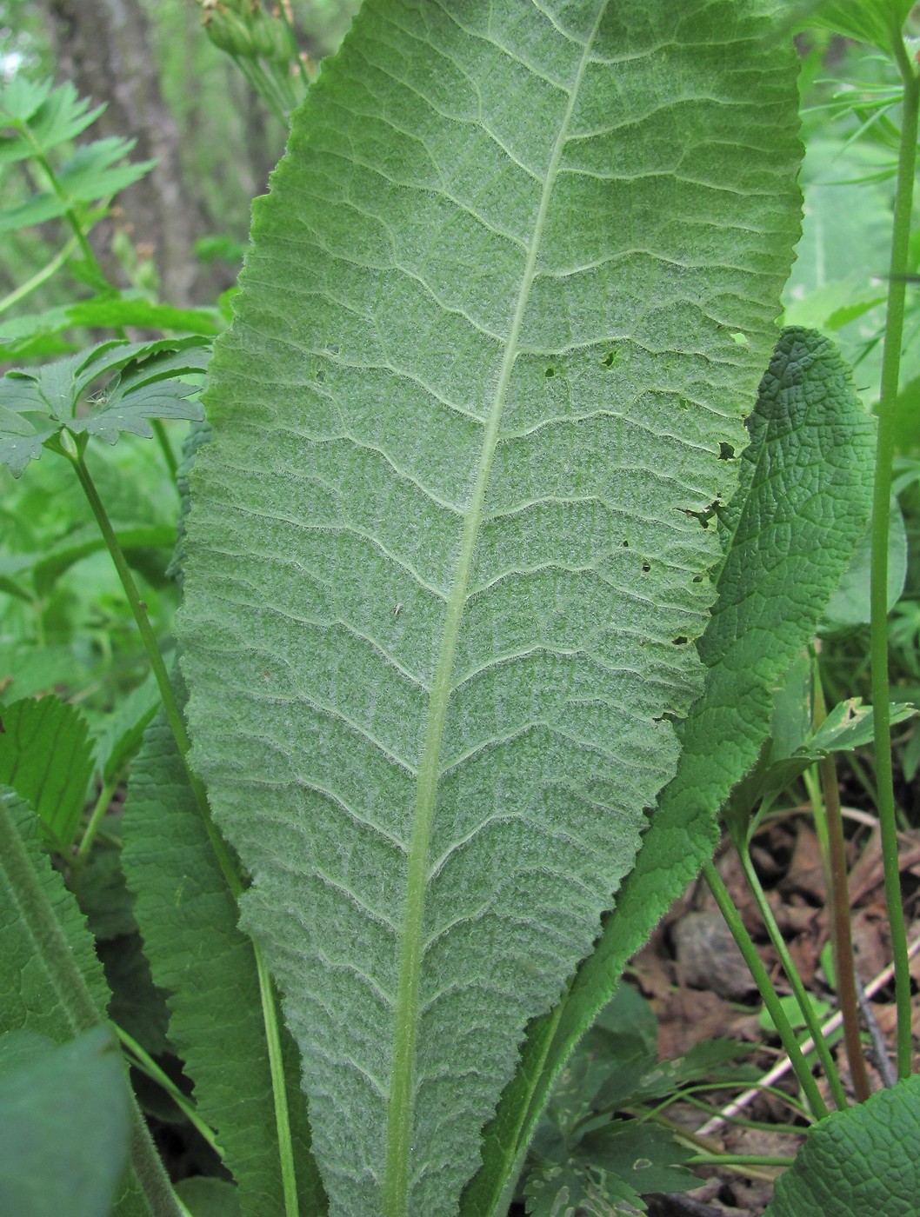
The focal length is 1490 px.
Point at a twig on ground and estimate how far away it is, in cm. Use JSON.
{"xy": [875, 1038], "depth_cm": 22.2}
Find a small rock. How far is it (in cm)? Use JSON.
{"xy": [710, 957], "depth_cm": 26.3}
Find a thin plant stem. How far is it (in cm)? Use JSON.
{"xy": [841, 907], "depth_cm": 21.6}
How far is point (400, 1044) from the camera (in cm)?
19.6
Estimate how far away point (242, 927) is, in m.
0.201
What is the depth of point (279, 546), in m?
0.202
